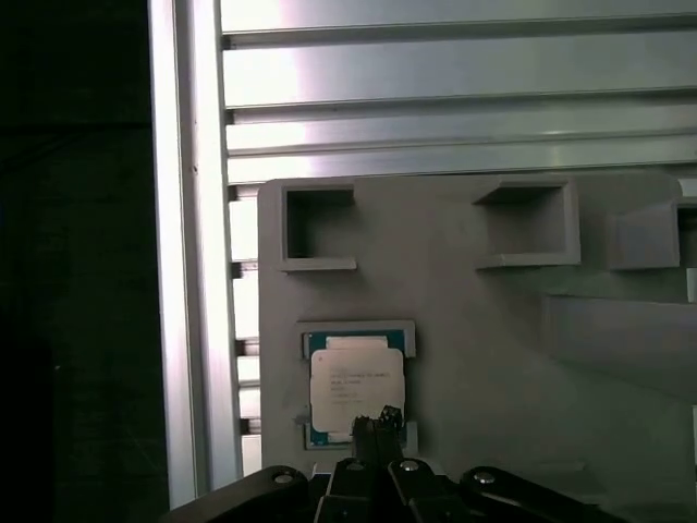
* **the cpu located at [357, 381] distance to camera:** 20 centimeters
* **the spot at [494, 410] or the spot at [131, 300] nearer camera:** the spot at [494, 410]
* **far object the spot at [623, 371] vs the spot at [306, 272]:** the spot at [306, 272]
